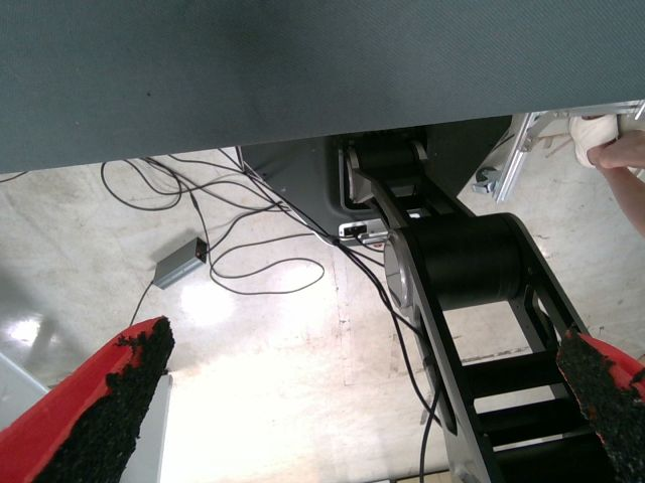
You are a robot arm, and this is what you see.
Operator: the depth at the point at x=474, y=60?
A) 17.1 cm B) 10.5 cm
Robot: A
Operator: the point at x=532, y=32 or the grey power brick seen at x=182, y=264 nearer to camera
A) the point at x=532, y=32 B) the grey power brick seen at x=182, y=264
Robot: A
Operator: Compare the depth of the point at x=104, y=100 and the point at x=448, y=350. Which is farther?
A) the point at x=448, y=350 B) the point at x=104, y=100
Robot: A
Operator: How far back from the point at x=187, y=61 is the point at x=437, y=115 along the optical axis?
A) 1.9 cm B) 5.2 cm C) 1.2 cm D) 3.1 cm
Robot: D
